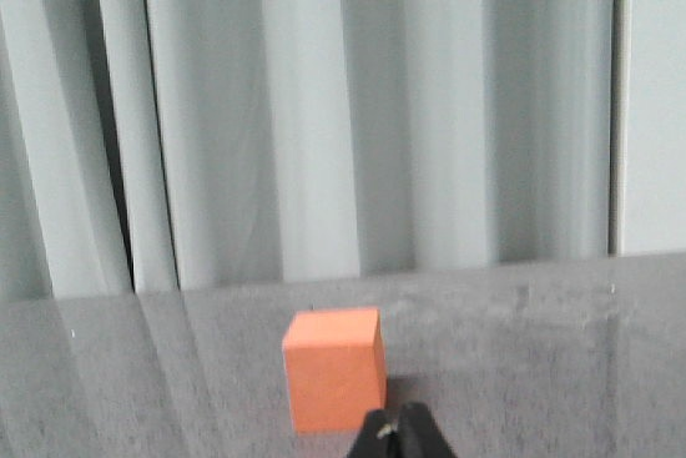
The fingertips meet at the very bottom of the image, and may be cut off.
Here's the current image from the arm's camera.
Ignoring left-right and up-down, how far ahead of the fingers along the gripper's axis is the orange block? ~25.1 cm
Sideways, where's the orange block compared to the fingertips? Left 4.4 cm
